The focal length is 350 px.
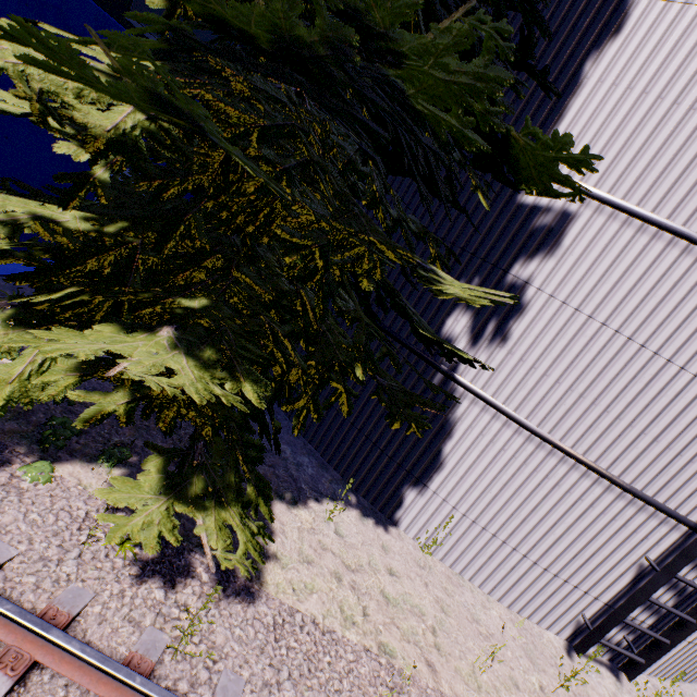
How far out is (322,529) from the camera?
5.25 metres

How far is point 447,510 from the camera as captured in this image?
19.0 feet

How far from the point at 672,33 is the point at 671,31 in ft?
0.10

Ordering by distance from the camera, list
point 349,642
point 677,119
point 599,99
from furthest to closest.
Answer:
1. point 599,99
2. point 677,119
3. point 349,642

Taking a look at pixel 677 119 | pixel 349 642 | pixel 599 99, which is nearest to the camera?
pixel 349 642

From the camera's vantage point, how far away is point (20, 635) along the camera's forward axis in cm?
257

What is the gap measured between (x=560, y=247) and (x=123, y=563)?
21.1ft

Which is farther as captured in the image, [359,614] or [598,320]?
[598,320]

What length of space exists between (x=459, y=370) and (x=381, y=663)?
3.84 meters

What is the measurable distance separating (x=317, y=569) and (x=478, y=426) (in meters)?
3.11

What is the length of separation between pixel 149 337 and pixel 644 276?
5.86 meters

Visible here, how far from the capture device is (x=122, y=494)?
3223mm

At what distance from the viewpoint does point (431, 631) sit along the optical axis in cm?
469

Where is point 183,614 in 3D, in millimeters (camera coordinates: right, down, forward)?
(-1572, 2537, 3320)

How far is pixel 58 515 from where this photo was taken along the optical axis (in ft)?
11.7

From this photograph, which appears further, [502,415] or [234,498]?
[502,415]

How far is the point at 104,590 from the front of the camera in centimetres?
317

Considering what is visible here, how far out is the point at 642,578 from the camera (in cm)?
534

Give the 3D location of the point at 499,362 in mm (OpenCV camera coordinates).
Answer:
(2282, 206, 5273)

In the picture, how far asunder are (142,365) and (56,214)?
2727mm

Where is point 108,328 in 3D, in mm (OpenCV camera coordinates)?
(-2159, -181, 3133)

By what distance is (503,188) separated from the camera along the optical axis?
5.15 metres
